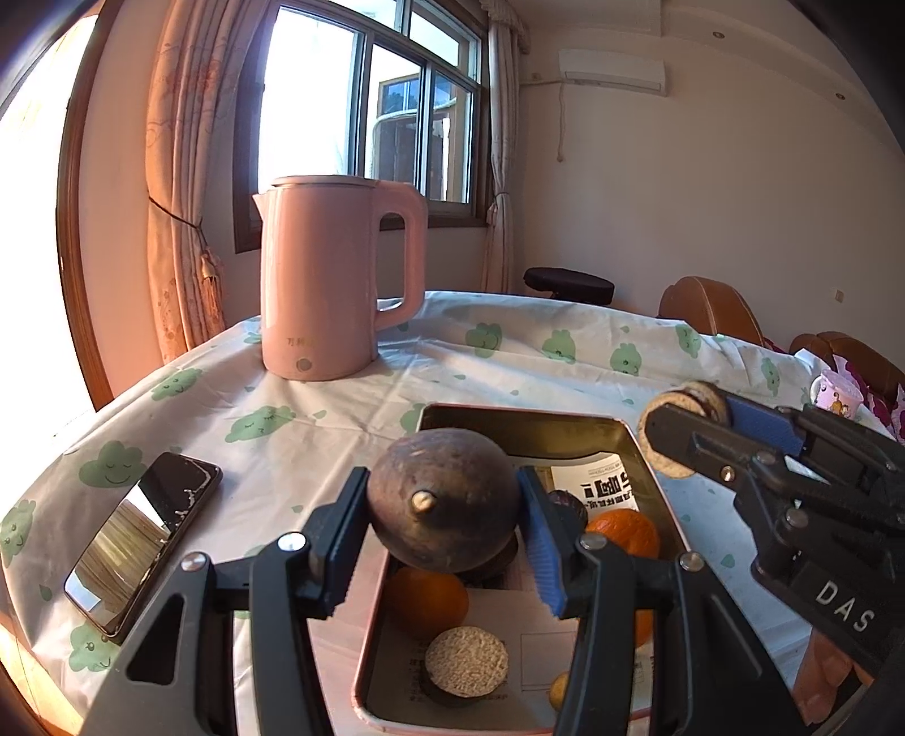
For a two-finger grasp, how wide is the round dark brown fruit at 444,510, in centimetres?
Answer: 4.5
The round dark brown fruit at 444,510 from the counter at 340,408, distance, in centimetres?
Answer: 24.2
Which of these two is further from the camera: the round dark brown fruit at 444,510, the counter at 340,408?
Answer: counter
